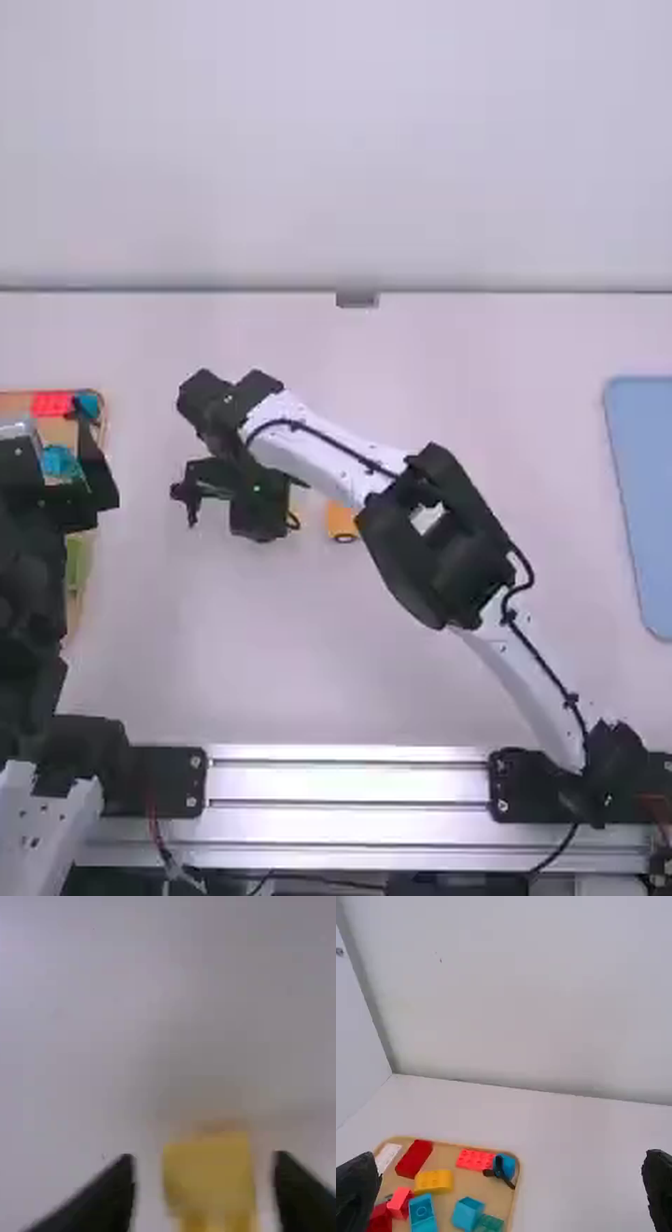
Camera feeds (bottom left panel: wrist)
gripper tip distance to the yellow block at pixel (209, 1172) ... 6 mm
